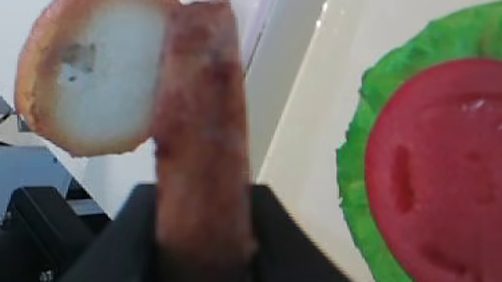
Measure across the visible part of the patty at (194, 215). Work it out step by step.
Physical size ≈ 1.3 cm
Endpoints: (157, 216), (250, 215)
Size in the image = √((250 - 157)² + (216 - 215)²) = 93 px
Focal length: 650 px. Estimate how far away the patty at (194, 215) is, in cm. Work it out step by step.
Distance from the camera = focal length · physical size / size in the image = 650 · 1.3 / 93 = 9.1 cm
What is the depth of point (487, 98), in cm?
20.4
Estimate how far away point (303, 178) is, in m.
0.297
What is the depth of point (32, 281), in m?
0.432
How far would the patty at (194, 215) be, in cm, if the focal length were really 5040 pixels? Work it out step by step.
Distance from the camera = focal length · physical size / size in the image = 5040 · 1.3 / 93 = 70.5 cm
